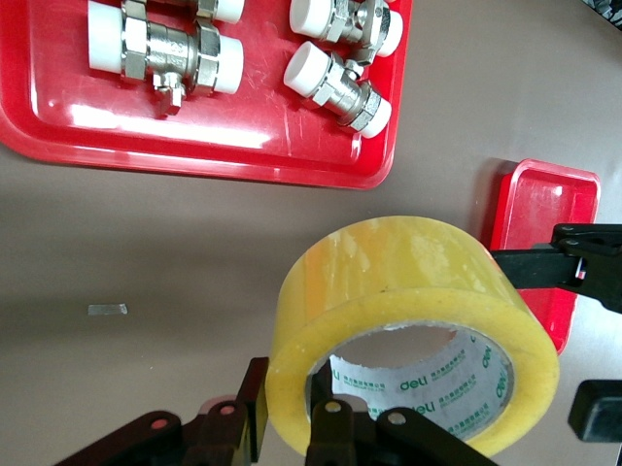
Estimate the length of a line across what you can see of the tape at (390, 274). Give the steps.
Actual size: about 9.4 cm
Edge pixels: (275, 333), (548, 337)
Apparent size = sqrt((548 - 275)^2 + (337 - 333)^2) = 273 px
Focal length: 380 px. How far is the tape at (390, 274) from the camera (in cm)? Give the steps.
Depth = focal length * actual size / apparent size = 380 * 9.4 / 273 = 13.1 cm
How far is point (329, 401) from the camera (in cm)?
12.0
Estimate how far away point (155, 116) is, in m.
0.299
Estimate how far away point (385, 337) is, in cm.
48.7
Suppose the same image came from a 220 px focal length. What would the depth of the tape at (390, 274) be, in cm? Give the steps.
Depth = focal length * actual size / apparent size = 220 * 9.4 / 273 = 7.6 cm
